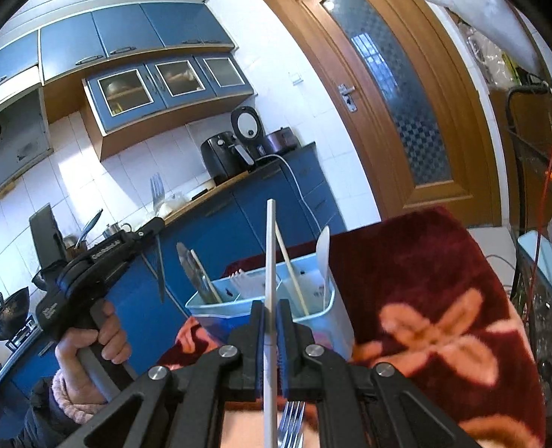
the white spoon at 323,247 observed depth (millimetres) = 216
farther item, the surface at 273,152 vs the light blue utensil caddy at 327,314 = surface at 273,152
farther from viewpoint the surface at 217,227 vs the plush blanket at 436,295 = surface at 217,227
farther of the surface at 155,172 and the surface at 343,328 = surface at 155,172
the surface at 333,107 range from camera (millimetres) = 1274
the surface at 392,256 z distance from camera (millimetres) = 345
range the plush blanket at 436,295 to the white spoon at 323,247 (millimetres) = 169
